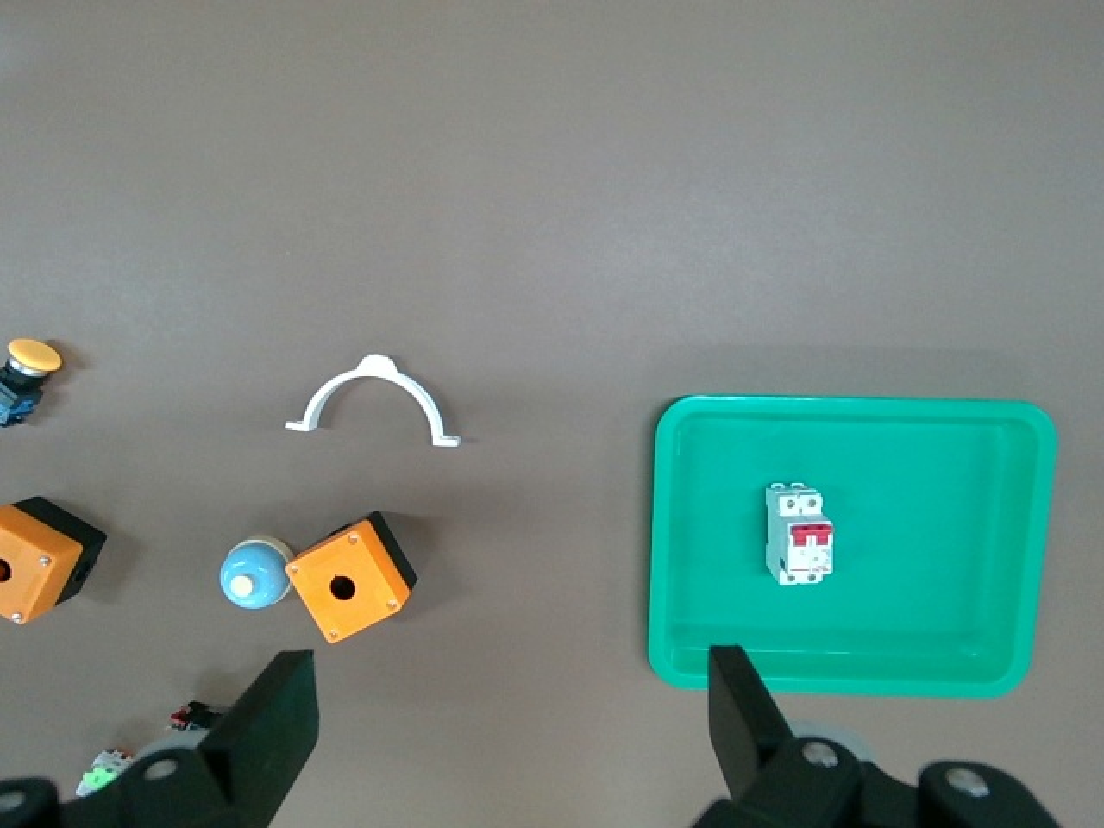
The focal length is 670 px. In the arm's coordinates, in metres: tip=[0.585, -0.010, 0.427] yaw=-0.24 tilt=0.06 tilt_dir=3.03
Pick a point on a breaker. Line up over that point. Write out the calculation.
Breaker: pixel (799, 530)
Where the gripper would land: (568, 424)
Gap right in the image ≈ 0.183 m
Gap up in the image ≈ -0.077 m
Image right, in the arm's axes = (cos(yaw), sin(yaw)) = (cos(-0.24), sin(-0.24)) = (0.971, -0.238)
Image up, in the arm's axes = (-sin(yaw), cos(yaw)) = (0.238, 0.971)
Move = gap right × image right + gap up × image up = 0.183 × (0.971, -0.238) + (-0.077) × (0.238, 0.971) = (0.159, -0.118) m
Target = tip + move = (0.585, -0.010) + (0.159, -0.118) = (0.744, -0.128) m
Length of the move = √(0.159² + (-0.118)²) = 0.198 m
Lined up already (within 0.02 m)? 0.198 ≥ 0.02, so no
